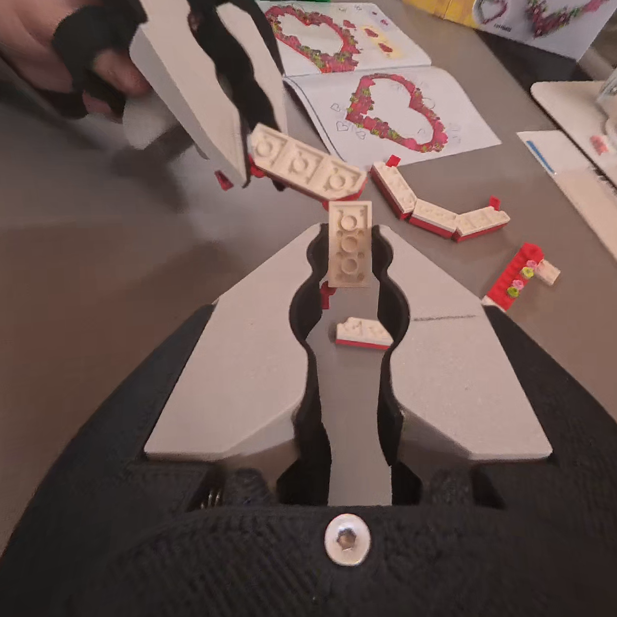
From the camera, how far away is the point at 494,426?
68mm

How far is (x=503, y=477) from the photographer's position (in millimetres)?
61

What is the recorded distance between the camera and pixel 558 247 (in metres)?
0.283

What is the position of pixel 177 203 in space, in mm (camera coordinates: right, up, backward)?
(-79, 69, -254)

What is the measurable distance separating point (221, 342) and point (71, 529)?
3.8cm

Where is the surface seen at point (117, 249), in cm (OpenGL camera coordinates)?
(-10.3, 3.6, -23.3)

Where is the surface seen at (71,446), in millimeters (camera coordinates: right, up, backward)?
(-38, -21, -73)

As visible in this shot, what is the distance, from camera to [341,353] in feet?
0.730

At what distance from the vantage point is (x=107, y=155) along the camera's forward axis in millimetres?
263

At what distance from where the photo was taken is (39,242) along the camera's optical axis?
0.229m

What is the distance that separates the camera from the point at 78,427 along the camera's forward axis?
0.191m

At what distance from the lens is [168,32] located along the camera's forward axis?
0.468 feet

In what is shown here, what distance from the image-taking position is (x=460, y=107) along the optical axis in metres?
0.345
